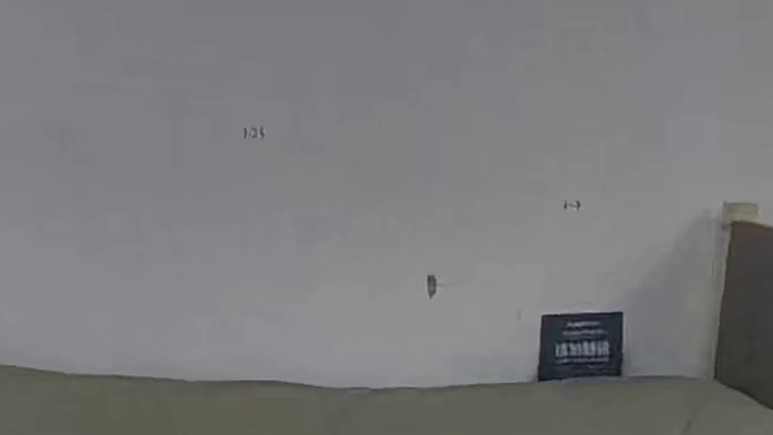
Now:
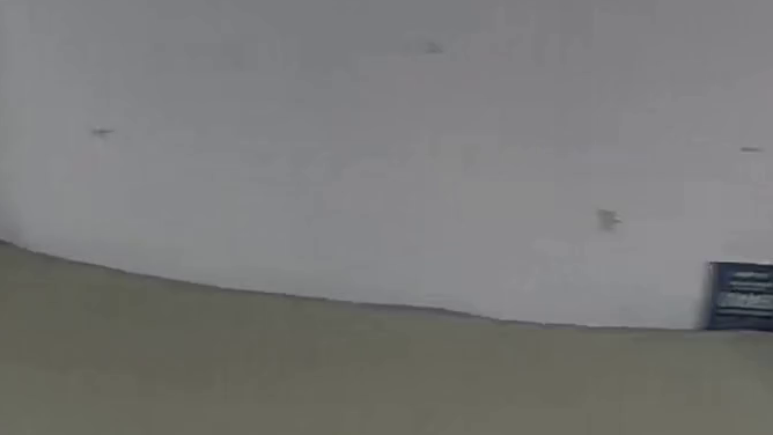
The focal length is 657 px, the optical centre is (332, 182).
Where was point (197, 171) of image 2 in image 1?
[41, 261]
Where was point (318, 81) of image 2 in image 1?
[148, 170]
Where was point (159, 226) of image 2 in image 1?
[10, 315]
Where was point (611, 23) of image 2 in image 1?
[422, 98]
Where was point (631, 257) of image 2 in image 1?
[459, 318]
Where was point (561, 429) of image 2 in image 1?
out of view
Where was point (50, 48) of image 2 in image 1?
out of view
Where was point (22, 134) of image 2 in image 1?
out of view
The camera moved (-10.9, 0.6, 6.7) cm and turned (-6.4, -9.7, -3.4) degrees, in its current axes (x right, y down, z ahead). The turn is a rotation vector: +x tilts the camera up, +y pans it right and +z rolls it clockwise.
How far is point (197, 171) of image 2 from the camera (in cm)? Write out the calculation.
Same point in image 1: (41, 261)
Lens distortion: too large to triangulate
Depth ≈ 126.7 cm
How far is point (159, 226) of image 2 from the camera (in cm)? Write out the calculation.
Same point in image 1: (10, 315)
Lens distortion: too large to triangulate
Depth ≈ 130.4 cm
